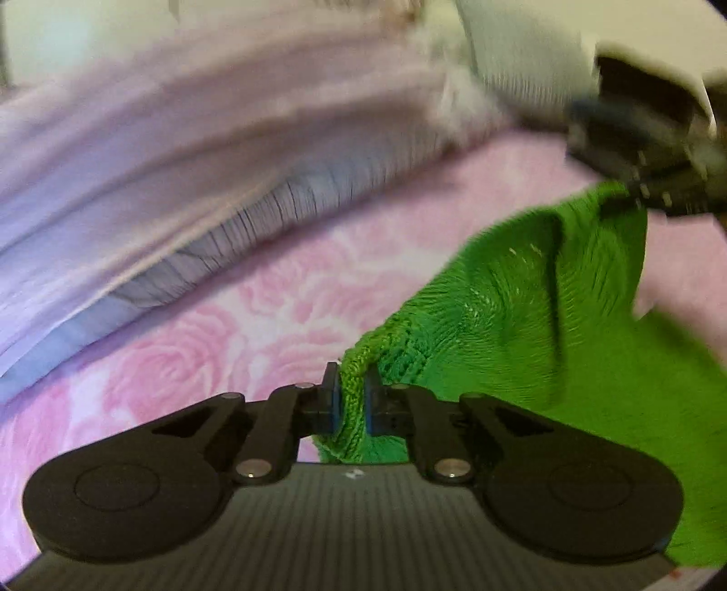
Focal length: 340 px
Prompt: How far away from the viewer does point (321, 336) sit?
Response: 25.5 cm

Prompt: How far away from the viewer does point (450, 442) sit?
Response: 6.8 cm

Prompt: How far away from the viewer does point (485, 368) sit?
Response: 20.2 cm

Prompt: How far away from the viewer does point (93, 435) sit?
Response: 18.2 cm

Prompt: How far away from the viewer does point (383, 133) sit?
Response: 39.5 cm

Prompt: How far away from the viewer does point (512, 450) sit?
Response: 6.1 cm

